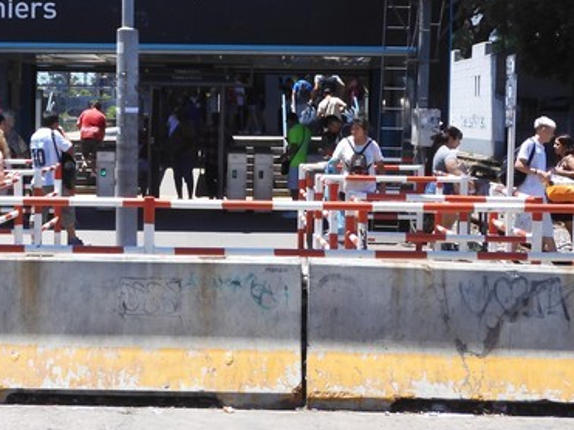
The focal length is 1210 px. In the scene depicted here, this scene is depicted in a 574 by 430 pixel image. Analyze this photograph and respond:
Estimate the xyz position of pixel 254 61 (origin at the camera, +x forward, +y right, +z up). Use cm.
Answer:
(2290, -61, 293)

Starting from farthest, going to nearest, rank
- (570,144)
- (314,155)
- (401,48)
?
1. (314,155)
2. (401,48)
3. (570,144)

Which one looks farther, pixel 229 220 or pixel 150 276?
pixel 229 220

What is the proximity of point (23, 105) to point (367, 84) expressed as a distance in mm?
7116

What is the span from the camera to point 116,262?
319 inches

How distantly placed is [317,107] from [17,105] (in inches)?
247

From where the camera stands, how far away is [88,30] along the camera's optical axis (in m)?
20.4

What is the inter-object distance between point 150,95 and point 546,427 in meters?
15.8

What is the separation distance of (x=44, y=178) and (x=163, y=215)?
7.41 metres

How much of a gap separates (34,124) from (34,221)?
13915 mm

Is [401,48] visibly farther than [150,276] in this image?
Yes

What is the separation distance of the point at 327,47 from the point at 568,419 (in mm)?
13344

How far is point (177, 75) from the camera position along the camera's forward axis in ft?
74.2

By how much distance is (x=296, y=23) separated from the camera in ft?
67.8

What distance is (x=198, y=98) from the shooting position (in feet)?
75.2

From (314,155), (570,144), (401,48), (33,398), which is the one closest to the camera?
(33,398)

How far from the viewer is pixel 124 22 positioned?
13.4 meters

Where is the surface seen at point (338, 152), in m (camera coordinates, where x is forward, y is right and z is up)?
(14.02, 0.59, 0.73)

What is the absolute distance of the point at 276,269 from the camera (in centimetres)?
817

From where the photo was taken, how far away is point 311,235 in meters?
12.2

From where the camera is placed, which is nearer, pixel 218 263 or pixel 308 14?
pixel 218 263

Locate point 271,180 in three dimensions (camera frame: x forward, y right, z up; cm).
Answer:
(2233, -29, 64)

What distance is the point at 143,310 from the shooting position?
806cm
